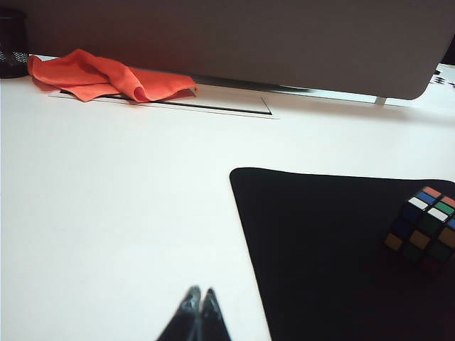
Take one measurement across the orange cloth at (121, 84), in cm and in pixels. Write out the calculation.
True size ≈ 26.2 cm
Opposite edges: (28, 61), (175, 98)
Size in the image = sqrt((175 - 28)^2 + (98 - 61)^2) = 152 px
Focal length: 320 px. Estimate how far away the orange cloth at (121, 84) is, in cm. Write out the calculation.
Distance = focal length * true size / size in the image = 320 * 26.2 / 152 = 55.2 cm
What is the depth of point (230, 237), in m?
0.319
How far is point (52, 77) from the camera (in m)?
0.560
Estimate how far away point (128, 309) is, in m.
0.239
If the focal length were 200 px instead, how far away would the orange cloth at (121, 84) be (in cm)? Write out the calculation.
Distance = focal length * true size / size in the image = 200 * 26.2 / 152 = 34.5 cm
